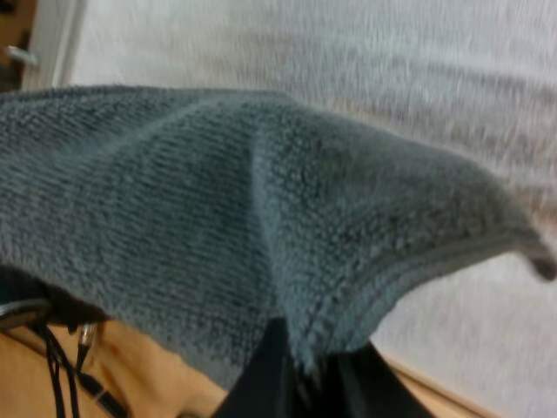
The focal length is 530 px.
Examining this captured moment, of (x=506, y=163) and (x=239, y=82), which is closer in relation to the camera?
(x=506, y=163)

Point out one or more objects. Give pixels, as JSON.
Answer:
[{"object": "towel", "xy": [218, 226]}]

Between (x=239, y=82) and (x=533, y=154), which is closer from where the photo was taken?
(x=533, y=154)

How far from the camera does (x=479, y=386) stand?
356mm

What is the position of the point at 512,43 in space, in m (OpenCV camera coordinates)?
(0.144, -0.110, 0.339)

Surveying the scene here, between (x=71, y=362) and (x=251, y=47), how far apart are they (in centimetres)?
42.8

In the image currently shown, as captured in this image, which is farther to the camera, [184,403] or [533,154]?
[184,403]

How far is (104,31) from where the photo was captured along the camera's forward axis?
587 mm

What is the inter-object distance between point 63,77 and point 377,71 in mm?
416

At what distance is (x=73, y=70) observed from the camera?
2.047ft

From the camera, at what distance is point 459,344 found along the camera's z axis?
363mm

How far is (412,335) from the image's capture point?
0.383 meters

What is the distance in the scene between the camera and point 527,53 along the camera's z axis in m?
0.333

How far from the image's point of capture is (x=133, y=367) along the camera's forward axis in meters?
0.573

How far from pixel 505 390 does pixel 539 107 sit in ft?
0.596

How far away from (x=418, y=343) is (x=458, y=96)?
0.572 ft

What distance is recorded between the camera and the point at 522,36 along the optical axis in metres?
0.335

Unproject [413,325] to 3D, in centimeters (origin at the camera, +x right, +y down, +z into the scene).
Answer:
(9.3, 7.8, 38.2)
